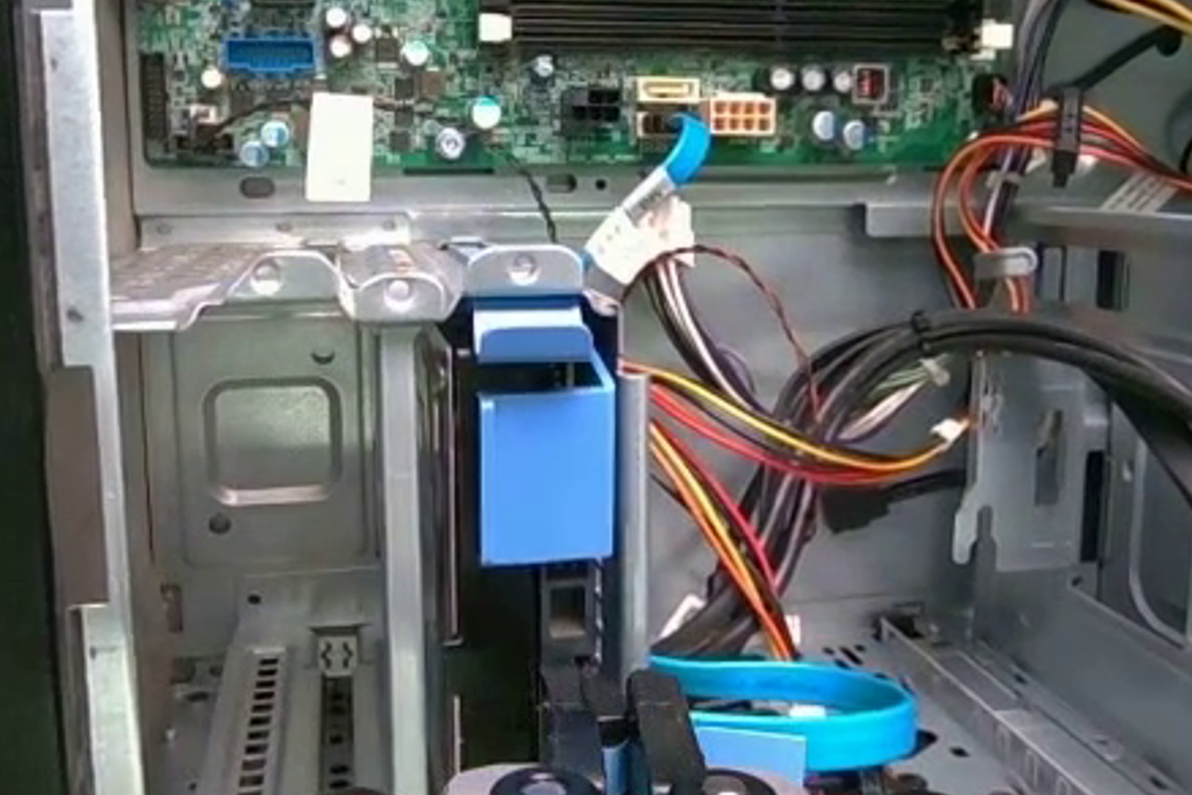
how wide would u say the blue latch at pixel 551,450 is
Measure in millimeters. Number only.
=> 21
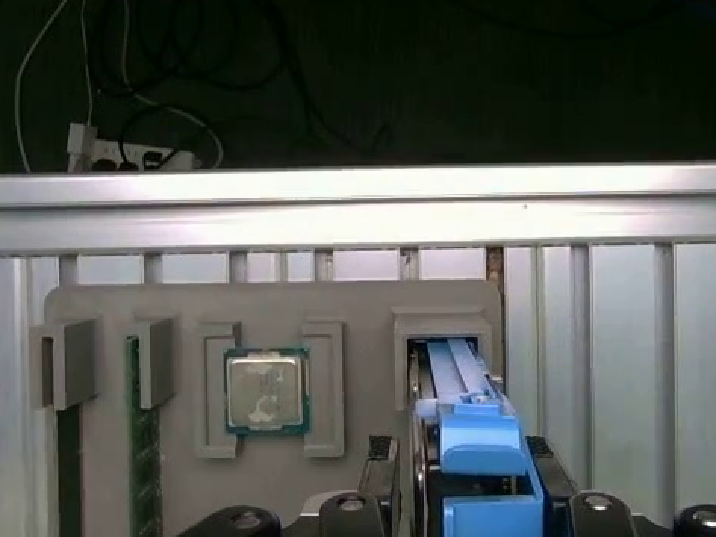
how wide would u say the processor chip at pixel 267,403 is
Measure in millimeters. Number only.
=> 35
